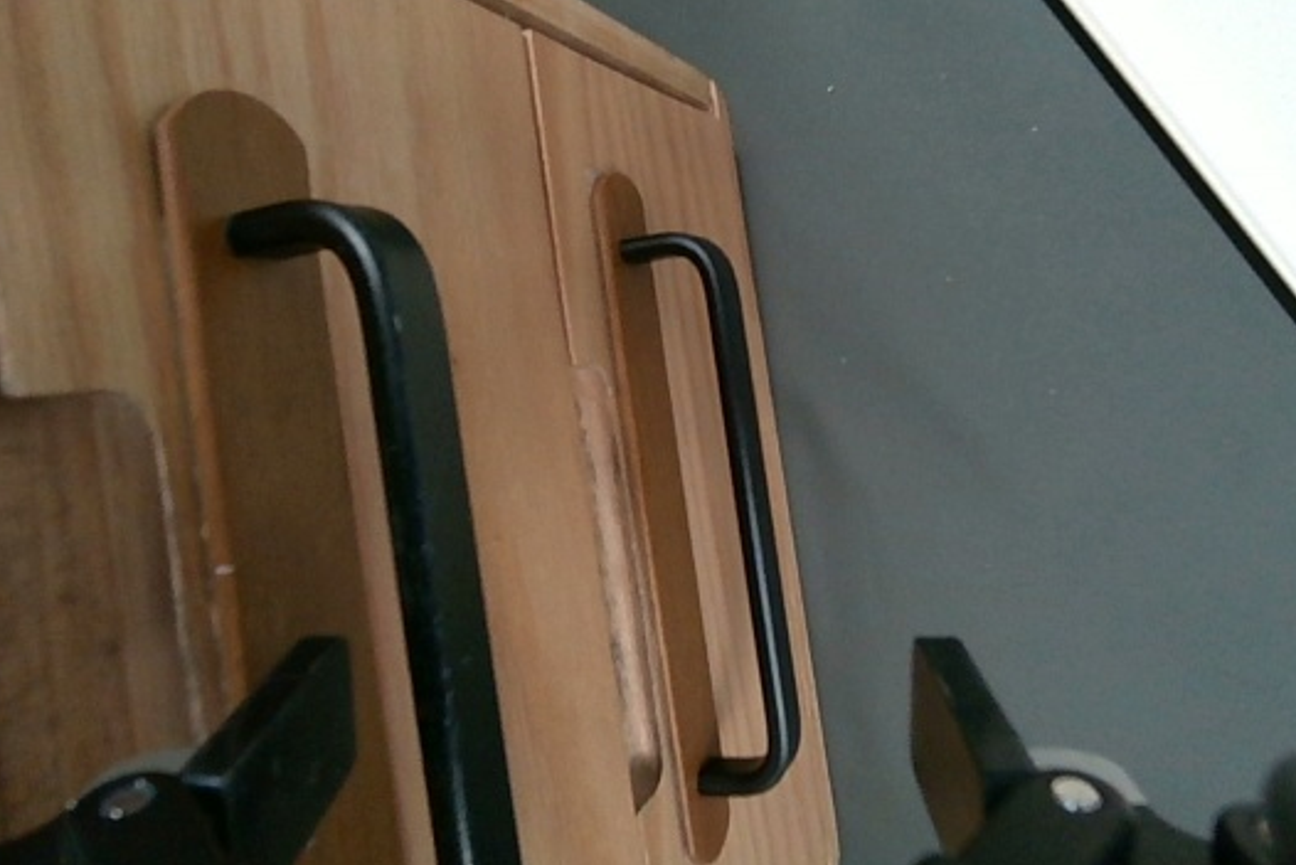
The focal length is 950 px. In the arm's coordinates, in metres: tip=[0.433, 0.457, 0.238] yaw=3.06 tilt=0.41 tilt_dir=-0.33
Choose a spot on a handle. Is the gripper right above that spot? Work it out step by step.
Handle: pixel (728, 777)
Going straight down, the gripper lands at: (903, 435)
Offset right in the image ≈ -0.028 m
Offset up in the image ≈ -0.085 m
Image right, in the arm's axes = (cos(yaw), sin(yaw)) = (cos(3.06), sin(3.06)) = (-0.997, 0.082)
Image up, in the arm's axes = (-sin(yaw), cos(yaw)) = (-0.082, -0.997)
Move = offset right × image right + offset up × image up = -0.028 × (-0.997, 0.082) + (-0.085) × (-0.082, -0.997) = (0.035, 0.082) m
Goal = tip + move = (0.433, 0.457) + (0.035, 0.082) = (0.468, 0.539) m
Distance to move = √(0.035² + 0.082²) = 0.089 m
Lined up (within 0.02 m)? 0.089 ≥ 0.02, so no
